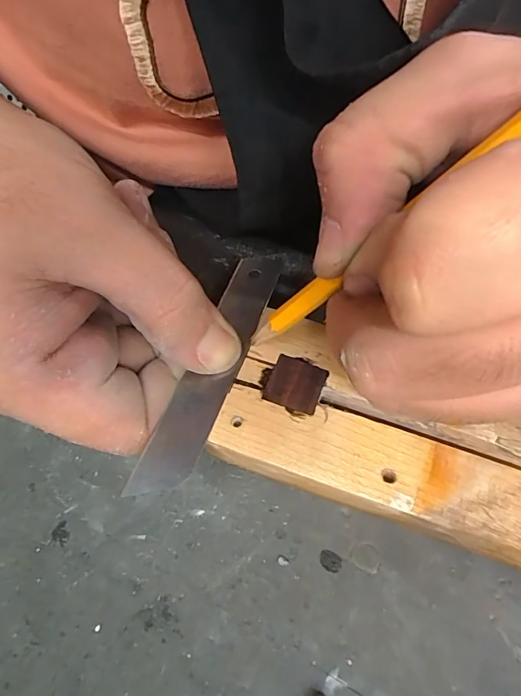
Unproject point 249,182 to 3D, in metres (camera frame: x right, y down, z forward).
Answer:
(-0.004, -0.064, 0.165)

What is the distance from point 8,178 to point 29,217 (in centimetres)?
1.1

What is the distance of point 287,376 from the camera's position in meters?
0.150

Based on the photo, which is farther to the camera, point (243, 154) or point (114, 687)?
point (243, 154)

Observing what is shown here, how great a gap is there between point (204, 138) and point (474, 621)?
8.76 inches

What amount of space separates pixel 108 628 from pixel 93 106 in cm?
21.5

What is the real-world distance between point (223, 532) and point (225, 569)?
0.012 m

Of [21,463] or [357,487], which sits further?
[21,463]

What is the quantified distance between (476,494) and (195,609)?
0.314 ft

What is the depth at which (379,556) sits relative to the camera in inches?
5.74

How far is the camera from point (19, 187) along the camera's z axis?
0.113 metres

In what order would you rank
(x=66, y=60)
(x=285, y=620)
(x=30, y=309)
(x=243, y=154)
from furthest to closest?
(x=66, y=60)
(x=243, y=154)
(x=285, y=620)
(x=30, y=309)

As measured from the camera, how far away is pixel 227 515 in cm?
15.4

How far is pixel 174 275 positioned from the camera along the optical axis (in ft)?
0.423

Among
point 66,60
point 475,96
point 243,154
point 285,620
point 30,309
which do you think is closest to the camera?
point 475,96

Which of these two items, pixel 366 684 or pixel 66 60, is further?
pixel 66 60

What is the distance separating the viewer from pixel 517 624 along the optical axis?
135 mm

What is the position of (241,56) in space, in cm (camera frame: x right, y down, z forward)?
(-0.7, -10.4, 15.3)

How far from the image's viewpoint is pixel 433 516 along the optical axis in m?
0.126

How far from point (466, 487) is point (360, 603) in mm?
51

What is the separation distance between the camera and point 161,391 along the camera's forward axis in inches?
5.74

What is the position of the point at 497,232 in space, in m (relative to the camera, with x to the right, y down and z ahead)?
(0.038, -0.019, 0.069)

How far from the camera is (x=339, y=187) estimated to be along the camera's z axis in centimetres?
10.7
